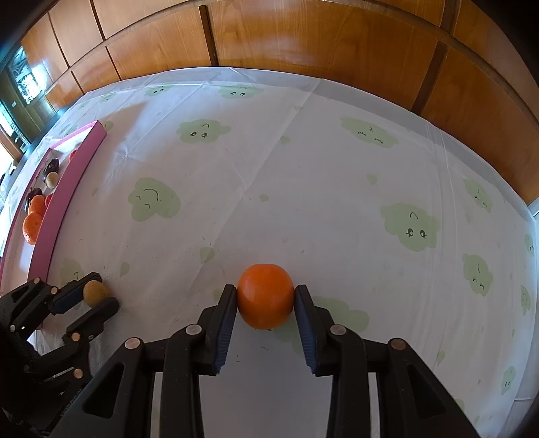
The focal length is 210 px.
Asked which side of the smooth round orange located at (264, 286) the pale round fruit located at (94, 292) is on, which answer would be the truth, right or left?

left

If the camera were centred on the smooth round orange located at (264, 286) and should pan to centre the pale round fruit located at (94, 292), which pan direction would be an error, left or right?

right

